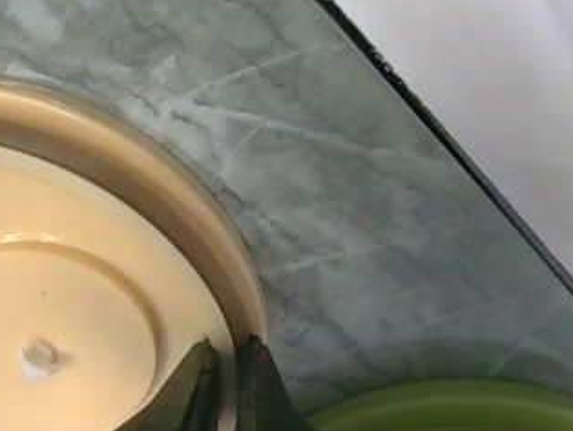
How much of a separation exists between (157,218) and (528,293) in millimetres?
78

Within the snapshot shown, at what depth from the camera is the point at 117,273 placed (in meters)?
0.139

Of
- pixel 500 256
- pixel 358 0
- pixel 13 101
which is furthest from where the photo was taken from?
pixel 500 256

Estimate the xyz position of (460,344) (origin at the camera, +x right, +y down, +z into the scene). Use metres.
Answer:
(0.038, 0.028, 0.157)

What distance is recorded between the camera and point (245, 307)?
0.469 ft

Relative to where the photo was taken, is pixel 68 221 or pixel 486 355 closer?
pixel 68 221

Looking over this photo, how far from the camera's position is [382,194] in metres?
0.140

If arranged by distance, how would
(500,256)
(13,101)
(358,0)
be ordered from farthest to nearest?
(500,256) → (13,101) → (358,0)

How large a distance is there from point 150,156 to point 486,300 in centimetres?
7.5

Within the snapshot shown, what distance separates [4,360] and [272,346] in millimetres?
58

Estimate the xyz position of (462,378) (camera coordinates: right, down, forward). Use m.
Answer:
(0.040, 0.037, 0.161)

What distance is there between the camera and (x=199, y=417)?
0.335 ft

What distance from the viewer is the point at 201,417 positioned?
0.104 meters

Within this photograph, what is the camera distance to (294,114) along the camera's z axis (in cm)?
13.2

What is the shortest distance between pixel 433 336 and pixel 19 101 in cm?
9.6

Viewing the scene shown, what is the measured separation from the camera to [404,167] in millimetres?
137

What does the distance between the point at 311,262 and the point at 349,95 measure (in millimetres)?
35

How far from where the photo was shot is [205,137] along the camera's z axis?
0.134 m

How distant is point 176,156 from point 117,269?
25mm

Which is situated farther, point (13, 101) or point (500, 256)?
point (500, 256)

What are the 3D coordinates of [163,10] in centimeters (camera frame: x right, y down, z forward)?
(-2.1, -3.5, 12.3)

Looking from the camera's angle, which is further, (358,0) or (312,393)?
(312,393)

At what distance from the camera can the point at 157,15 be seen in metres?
0.123
